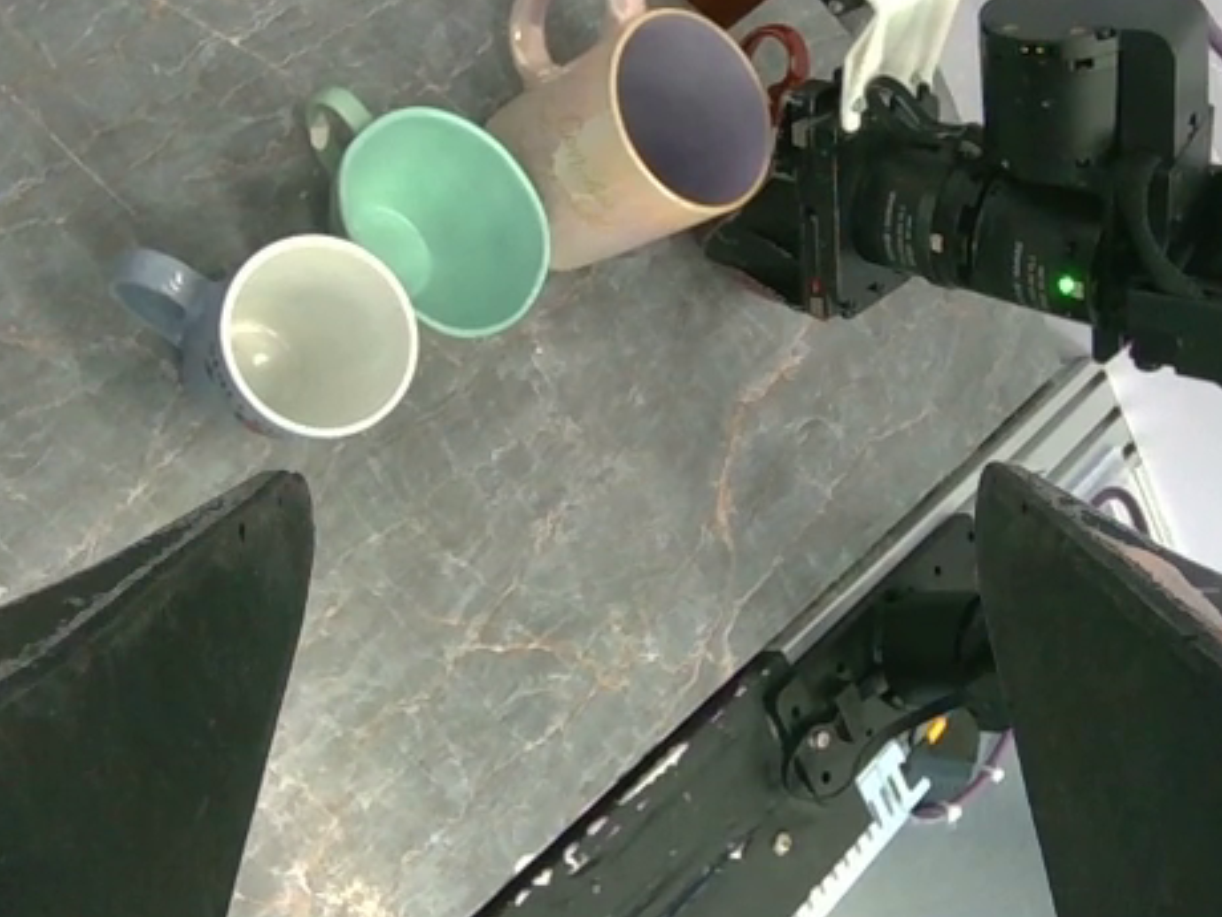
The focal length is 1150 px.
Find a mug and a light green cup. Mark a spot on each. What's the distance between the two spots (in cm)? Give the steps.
Mug: at (686, 142), depth ≈ 51.8 cm
Light green cup: at (434, 195), depth ≈ 49.6 cm
Difference in the image plane ≈ 11.3 cm
Depth difference = 51.8 − 49.6 = 2.2 cm
Total distance = √(difference in the image plane² + depth difference²) = √(11.3² + 2.2²) = 11.5 cm
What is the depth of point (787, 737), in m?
0.588
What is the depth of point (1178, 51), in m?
0.352
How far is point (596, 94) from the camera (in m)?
0.450
